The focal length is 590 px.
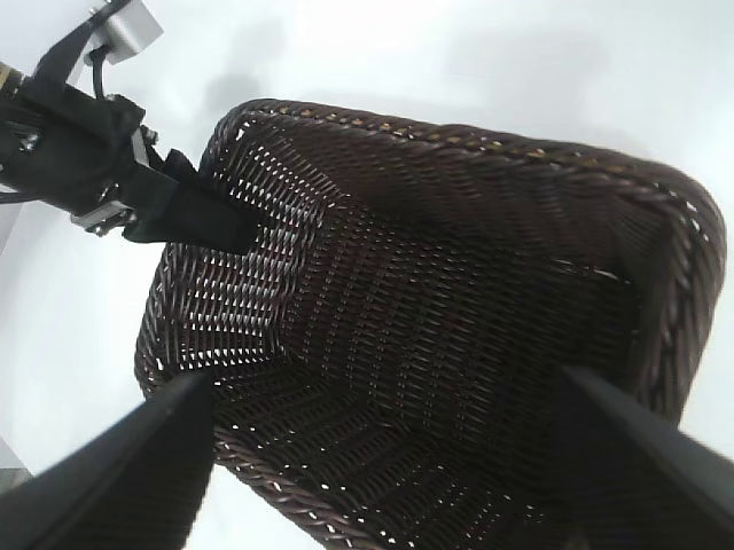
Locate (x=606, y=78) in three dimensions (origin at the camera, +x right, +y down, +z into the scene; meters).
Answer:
(0.138, -0.108, 0.347)

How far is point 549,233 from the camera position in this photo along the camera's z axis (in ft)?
0.97

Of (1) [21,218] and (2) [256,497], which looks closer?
(2) [256,497]

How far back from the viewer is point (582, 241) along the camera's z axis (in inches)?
11.30

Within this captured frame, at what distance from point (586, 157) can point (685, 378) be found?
88mm

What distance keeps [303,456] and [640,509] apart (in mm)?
224

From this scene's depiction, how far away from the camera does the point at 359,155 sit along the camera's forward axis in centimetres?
32.2

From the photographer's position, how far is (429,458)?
0.32 metres

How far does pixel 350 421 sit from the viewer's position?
0.34 metres

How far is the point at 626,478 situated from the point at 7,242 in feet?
2.29

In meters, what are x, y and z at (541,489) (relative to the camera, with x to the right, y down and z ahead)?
(0.085, 0.113, 0.295)

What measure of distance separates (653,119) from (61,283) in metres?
0.52

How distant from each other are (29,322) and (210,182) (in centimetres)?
33.3

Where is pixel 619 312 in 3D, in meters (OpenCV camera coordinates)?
(0.128, 0.026, 0.303)

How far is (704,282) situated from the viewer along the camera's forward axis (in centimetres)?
19.5

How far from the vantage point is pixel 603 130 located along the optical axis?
33.9 centimetres

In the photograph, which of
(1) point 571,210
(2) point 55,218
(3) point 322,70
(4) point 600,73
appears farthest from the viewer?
(2) point 55,218

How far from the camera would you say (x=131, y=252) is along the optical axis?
0.53 m

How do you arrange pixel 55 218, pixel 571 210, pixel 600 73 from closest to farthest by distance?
pixel 571 210 < pixel 600 73 < pixel 55 218

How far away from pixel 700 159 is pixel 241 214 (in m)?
0.26

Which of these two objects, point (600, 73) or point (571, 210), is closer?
point (571, 210)

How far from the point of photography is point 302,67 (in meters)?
0.49
